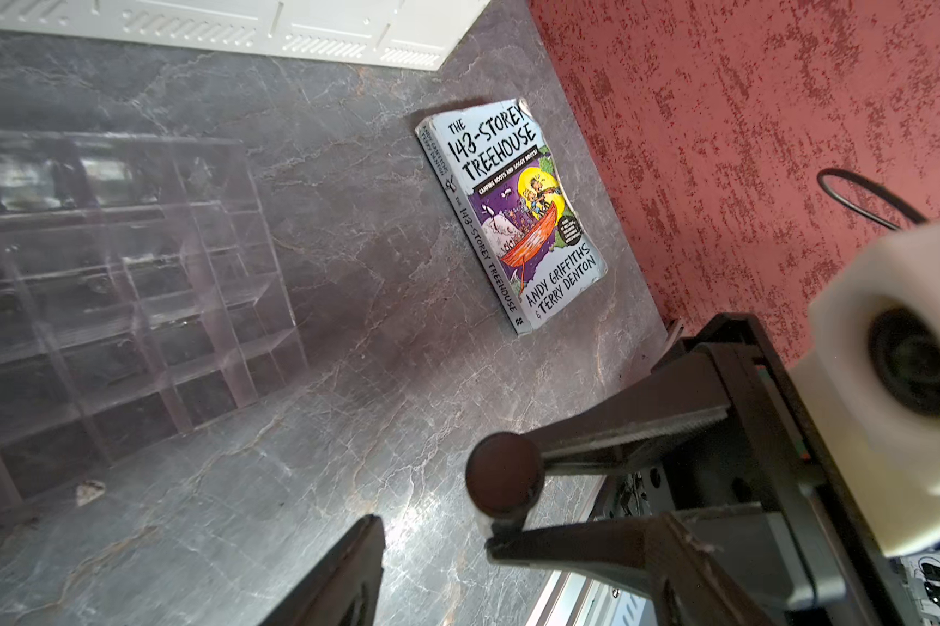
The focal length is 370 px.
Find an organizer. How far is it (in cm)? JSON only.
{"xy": [146, 332], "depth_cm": 17.1}
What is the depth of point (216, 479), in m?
0.177
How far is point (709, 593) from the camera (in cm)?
6.7
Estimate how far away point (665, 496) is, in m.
0.146
